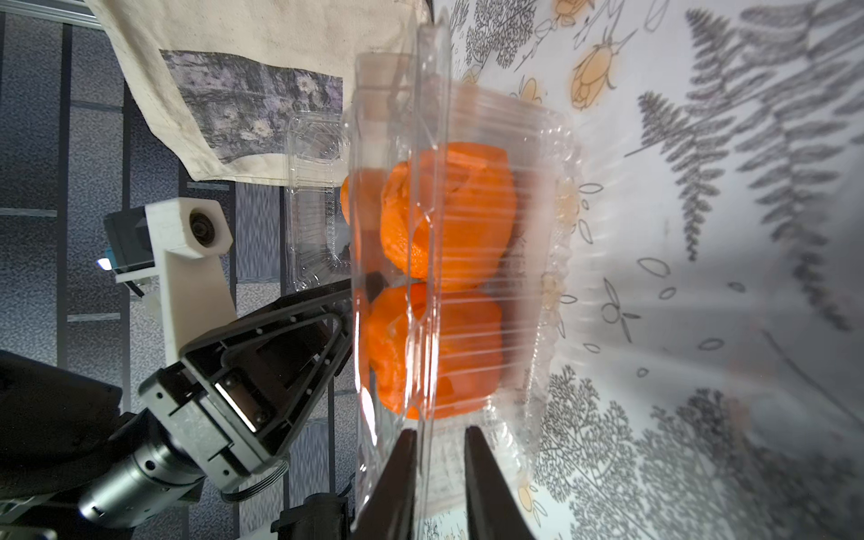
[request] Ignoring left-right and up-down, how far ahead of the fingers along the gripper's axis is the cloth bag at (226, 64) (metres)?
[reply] 0.303 metres
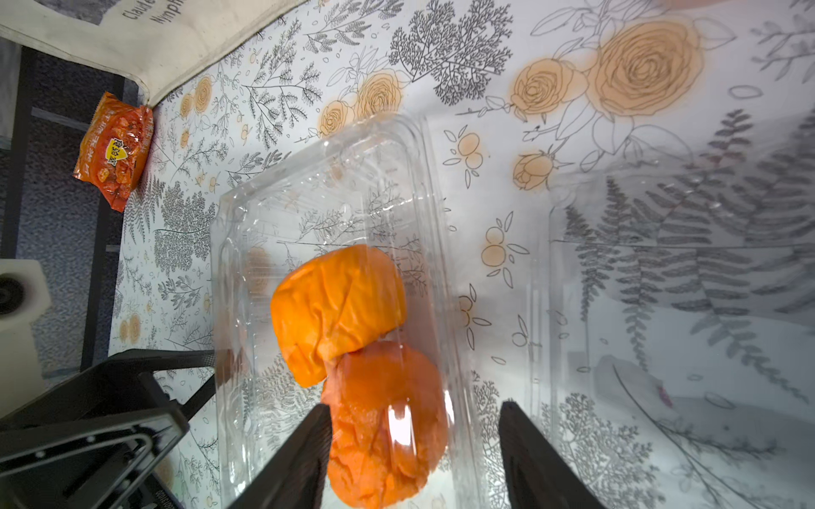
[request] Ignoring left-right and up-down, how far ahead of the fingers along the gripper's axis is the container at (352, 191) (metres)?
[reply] 0.142 metres
